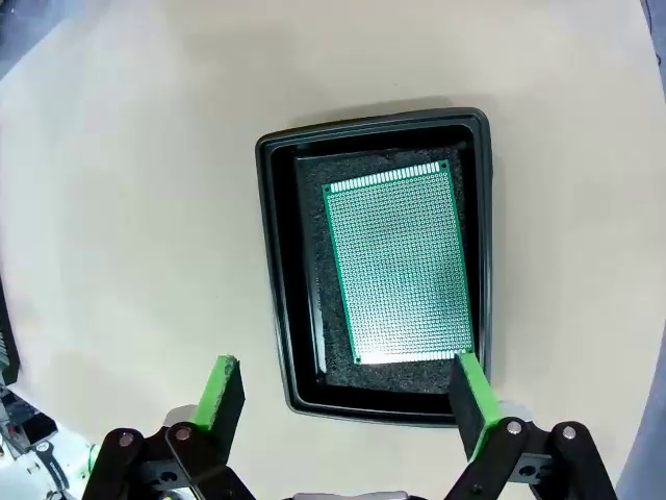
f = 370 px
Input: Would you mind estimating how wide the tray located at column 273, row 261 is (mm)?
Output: Approximately 133 mm.
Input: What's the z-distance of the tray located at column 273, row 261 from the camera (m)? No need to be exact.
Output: Approximately 0.23 m.
